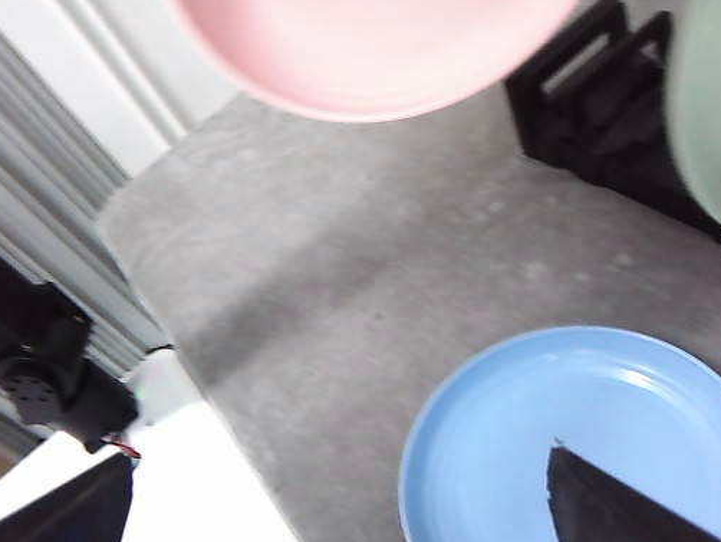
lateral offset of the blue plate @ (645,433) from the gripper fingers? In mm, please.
174 to the right
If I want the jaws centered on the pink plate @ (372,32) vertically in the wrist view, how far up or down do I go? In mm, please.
87 up
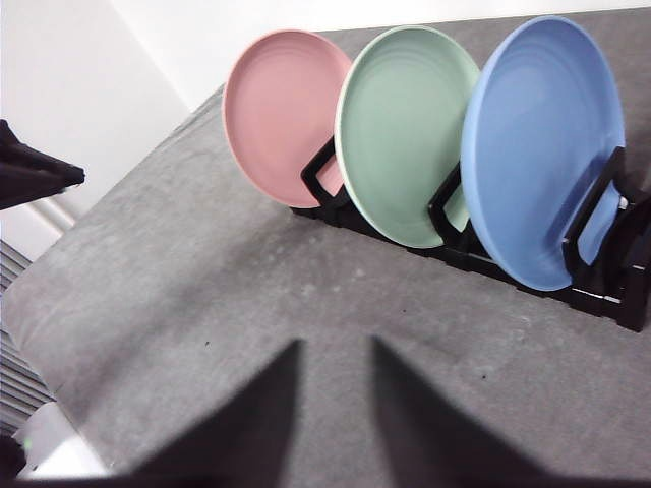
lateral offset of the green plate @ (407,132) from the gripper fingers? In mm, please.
69 to the right
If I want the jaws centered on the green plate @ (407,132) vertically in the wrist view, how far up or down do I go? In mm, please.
12 up
